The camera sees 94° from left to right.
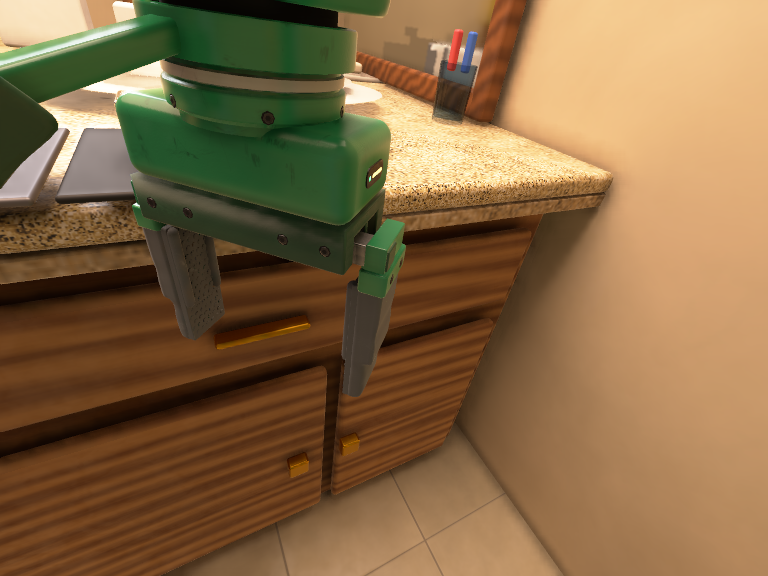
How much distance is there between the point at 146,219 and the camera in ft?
0.548

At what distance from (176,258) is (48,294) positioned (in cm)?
31.2

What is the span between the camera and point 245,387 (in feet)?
1.831

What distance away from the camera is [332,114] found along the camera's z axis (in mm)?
126

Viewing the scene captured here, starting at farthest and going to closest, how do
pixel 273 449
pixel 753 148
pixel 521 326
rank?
pixel 521 326 > pixel 273 449 > pixel 753 148

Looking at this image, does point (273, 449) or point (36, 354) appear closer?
point (36, 354)

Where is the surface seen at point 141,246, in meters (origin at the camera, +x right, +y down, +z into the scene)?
(-0.224, -0.038, 0.329)

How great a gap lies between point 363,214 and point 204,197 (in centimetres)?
6.2

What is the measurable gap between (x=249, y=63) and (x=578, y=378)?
830mm

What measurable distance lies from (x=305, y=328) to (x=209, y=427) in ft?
0.770

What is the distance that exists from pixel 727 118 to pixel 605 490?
2.302 ft

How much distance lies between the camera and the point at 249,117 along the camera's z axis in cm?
11.1

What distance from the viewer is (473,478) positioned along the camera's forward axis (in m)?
1.058

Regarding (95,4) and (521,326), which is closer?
(521,326)

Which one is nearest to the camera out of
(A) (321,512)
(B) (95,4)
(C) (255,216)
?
(C) (255,216)

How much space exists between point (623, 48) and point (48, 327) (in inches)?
33.76

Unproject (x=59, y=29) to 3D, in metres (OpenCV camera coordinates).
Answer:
(-0.760, -0.606, 0.835)

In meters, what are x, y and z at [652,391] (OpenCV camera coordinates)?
(0.471, 0.182, 0.625)

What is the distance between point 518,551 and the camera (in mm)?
921

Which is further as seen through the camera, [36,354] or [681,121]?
[681,121]

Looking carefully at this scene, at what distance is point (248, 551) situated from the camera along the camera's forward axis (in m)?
0.847

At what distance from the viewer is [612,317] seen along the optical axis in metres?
0.664

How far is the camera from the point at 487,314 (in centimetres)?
81.0
